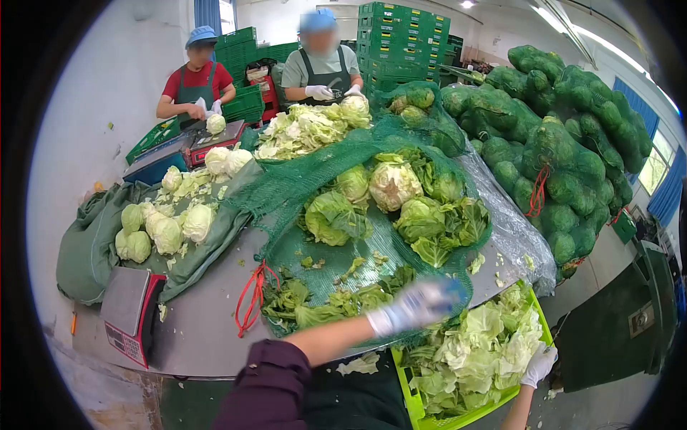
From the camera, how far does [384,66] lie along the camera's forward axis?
2.05 m

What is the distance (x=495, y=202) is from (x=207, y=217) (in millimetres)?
1108

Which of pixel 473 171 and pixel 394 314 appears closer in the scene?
pixel 394 314

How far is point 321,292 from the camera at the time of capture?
55.8cm

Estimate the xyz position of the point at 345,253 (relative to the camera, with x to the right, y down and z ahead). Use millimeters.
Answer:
(-51, 78, 631)

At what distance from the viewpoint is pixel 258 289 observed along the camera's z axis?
0.51 m

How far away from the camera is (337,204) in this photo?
0.58m

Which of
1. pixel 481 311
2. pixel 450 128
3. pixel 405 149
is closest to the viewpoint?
pixel 481 311

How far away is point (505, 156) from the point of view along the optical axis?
0.84 meters

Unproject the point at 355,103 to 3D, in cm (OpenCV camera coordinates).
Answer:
(-4.0, -60.2, 96.5)

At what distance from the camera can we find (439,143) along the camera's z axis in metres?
0.96

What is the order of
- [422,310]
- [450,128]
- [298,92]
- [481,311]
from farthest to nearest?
[298,92] > [450,128] > [481,311] > [422,310]

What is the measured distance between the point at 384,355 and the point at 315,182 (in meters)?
0.54

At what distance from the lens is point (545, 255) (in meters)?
0.63

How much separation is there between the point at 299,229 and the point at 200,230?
34.2 cm

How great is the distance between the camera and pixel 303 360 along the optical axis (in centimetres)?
30.1

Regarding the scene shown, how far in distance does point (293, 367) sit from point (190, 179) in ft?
3.43

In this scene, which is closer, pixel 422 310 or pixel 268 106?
pixel 422 310

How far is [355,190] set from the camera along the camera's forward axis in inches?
27.65

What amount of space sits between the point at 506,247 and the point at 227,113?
7.895ft

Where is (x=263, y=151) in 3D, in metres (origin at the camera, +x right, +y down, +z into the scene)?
(-0.466, -0.351, 0.917)

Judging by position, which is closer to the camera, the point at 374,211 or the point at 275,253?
the point at 275,253

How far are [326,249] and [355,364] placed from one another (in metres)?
0.34
